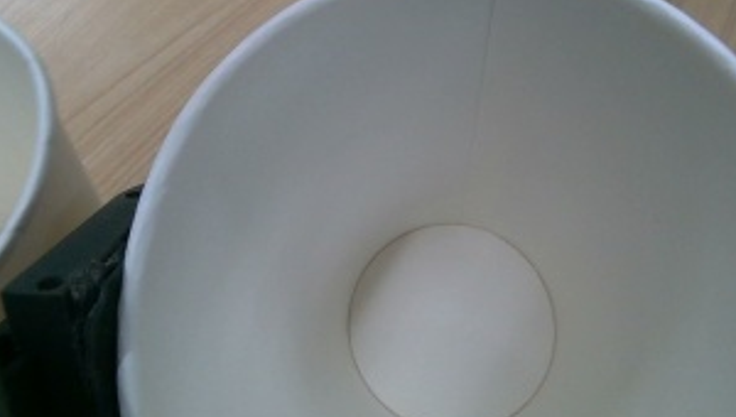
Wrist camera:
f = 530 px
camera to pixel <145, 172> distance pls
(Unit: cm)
18.4 centimeters.
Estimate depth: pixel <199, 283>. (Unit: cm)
7.7 centimeters or so.
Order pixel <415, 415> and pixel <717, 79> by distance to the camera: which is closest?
Pixel <717, 79> is closest.
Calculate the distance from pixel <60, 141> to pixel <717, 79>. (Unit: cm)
About 10.4 centimeters.
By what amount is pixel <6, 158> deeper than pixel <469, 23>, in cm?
About 5.6 centimeters further away.
